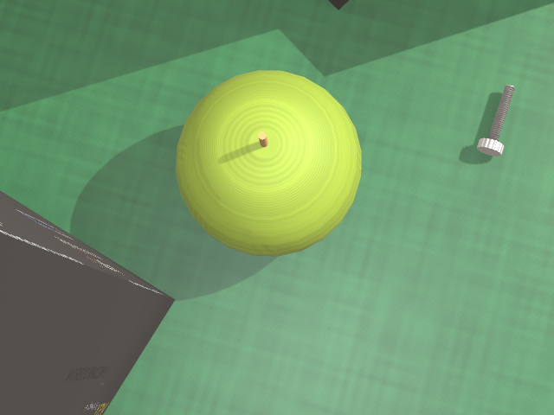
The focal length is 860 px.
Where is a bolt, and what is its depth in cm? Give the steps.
Position in the image: (492, 142)
Endpoints: (488, 154), (508, 85)
Apparent size = √((508 - 488)² + (154 - 85)²) = 72 px
Actual size ≈ 2.8 cm
Distance = focal length × actual size / apparent size = 860 × 2.8 / 72 = 33.4 cm
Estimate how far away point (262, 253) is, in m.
0.297
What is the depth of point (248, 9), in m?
0.347
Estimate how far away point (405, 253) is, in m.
0.328
